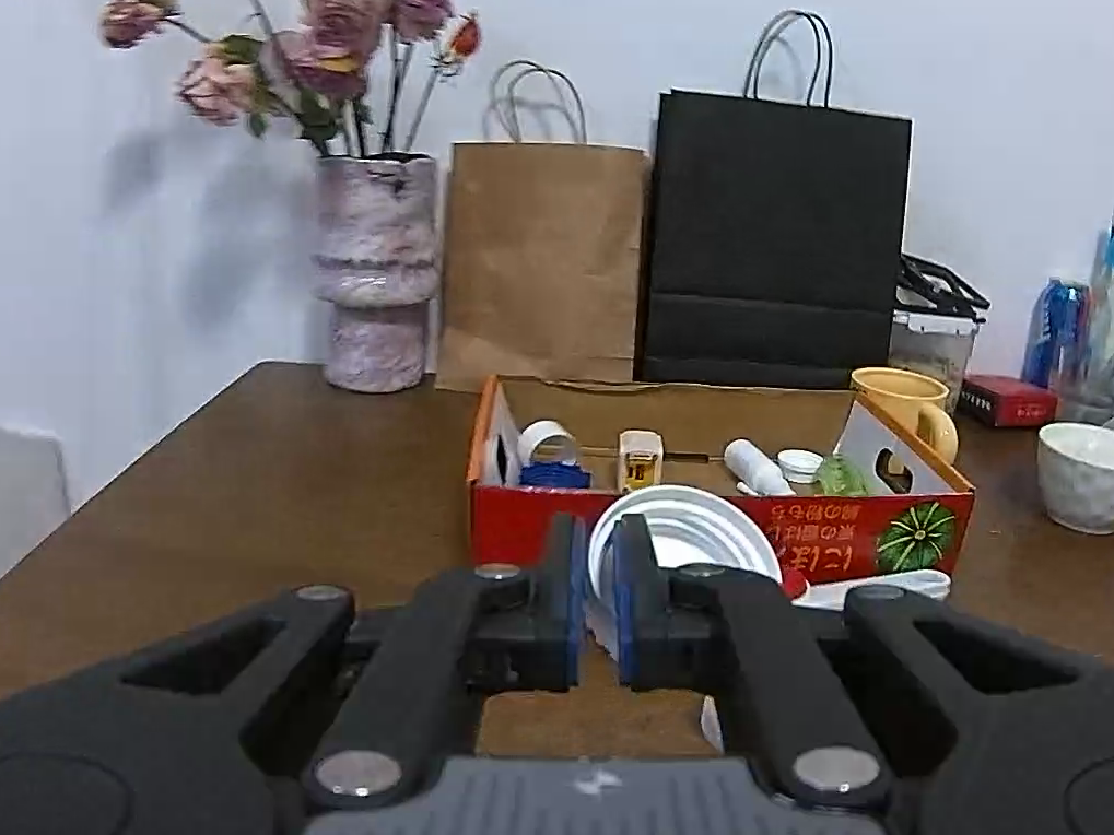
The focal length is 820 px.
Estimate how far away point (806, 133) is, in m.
0.781
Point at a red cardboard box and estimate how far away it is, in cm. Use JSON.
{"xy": [905, 529], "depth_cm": 50.2}
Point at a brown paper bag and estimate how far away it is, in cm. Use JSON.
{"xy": [540, 278], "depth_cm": 85.2}
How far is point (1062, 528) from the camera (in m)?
0.606
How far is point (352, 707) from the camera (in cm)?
6.8
